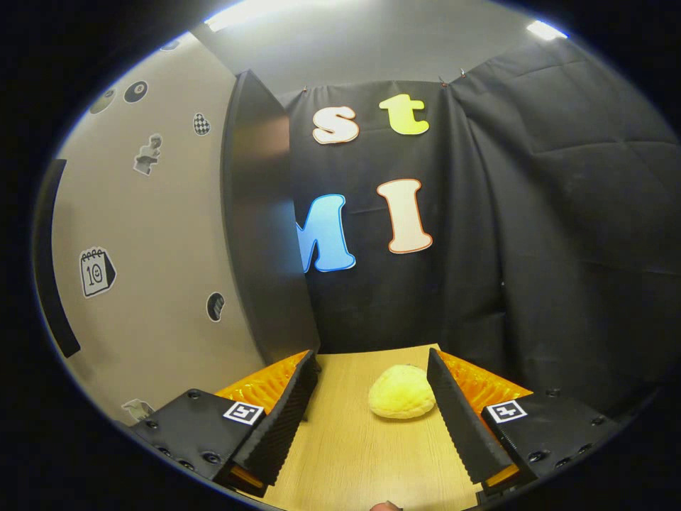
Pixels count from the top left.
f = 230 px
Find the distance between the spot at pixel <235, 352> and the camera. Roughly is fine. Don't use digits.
Twenty-nine centimetres.
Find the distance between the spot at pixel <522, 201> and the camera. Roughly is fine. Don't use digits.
Fifty-two centimetres.
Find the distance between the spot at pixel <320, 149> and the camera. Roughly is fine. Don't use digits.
Eighty-five centimetres.
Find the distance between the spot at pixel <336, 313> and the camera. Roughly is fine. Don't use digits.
Eighty-five centimetres.
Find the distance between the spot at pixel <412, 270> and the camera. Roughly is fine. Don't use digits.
Eighty-one centimetres.
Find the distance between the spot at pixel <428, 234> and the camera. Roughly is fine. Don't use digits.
Seventy-nine centimetres.
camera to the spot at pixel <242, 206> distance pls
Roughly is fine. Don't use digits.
Thirty-six centimetres.
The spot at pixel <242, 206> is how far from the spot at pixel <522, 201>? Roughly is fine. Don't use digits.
Seventy-six centimetres.
